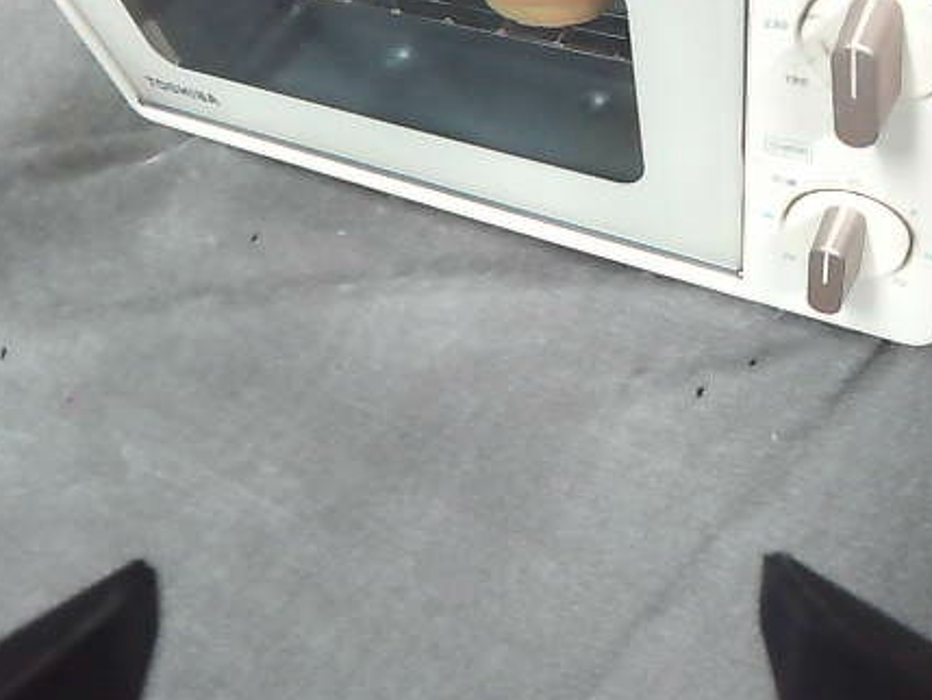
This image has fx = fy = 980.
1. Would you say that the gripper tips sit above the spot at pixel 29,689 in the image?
yes
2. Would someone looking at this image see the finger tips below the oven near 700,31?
yes
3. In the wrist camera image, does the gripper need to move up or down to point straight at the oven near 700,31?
up
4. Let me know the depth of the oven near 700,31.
approximately 258 mm
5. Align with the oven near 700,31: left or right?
right
